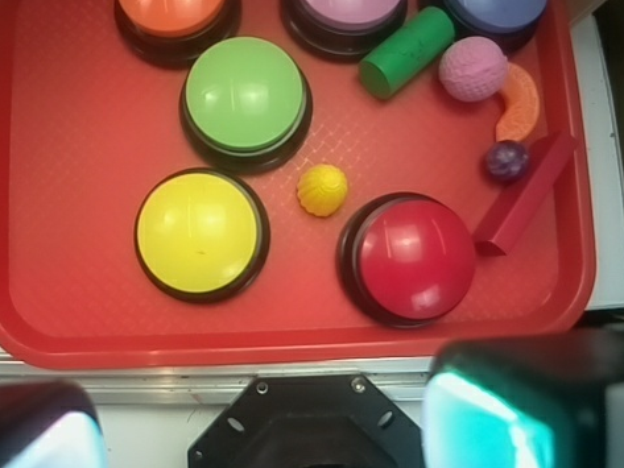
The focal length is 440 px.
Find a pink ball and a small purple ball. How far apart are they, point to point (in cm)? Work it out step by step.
Pink ball: pixel (472, 70), depth ≈ 26.2 cm
Small purple ball: pixel (505, 161), depth ≈ 27.4 cm
Gap across the image ≈ 6.0 cm
Depth gap = 27.4 − 26.2 = 1.2 cm
Total distance = √(gap across the image² + depth gap²) = √(6.0² + 1.2²) = 6.1 cm
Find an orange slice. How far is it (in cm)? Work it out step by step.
Position in the image: (519, 99)
Edge pixels: (515, 141), (523, 68)
Size in pixels = √((523 − 515)² + (141 − 68)²) = 73 px
Actual size ≈ 4.9 cm
Distance = focal length × actual size ÷ size in pixels = 440 × 4.9 ÷ 73 = 29.5 cm
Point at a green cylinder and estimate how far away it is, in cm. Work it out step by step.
Position in the image: (405, 53)
Edge pixels: (366, 86), (450, 17)
Size in pixels = √((450 − 366)² + (86 − 17)²) = 109 px
Actual size ≈ 6.8 cm
Distance = focal length × actual size ÷ size in pixels = 440 × 6.8 ÷ 109 = 27.4 cm
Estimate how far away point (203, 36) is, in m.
0.278
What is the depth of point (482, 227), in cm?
28.8
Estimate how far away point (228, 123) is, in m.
0.262
